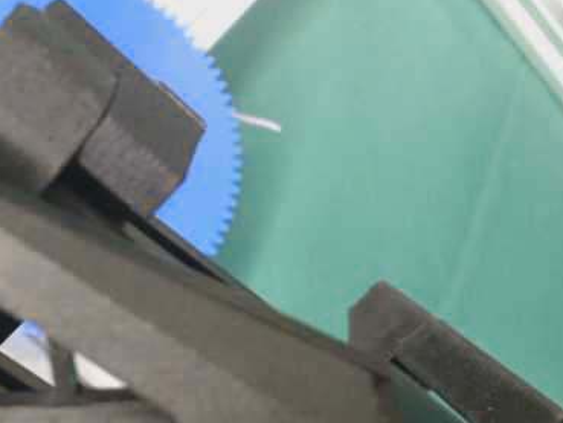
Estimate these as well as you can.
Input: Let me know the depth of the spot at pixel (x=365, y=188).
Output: 364 millimetres.
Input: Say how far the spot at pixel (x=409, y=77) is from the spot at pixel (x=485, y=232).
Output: 64 millimetres.
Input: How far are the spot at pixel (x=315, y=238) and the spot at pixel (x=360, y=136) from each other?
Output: 42 millimetres.
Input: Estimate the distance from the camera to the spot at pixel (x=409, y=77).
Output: 372 millimetres.
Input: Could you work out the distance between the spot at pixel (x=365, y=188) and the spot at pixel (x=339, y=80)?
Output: 42 millimetres.
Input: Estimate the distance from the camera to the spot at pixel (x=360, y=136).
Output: 368 millimetres.
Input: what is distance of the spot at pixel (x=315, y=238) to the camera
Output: 357 millimetres.
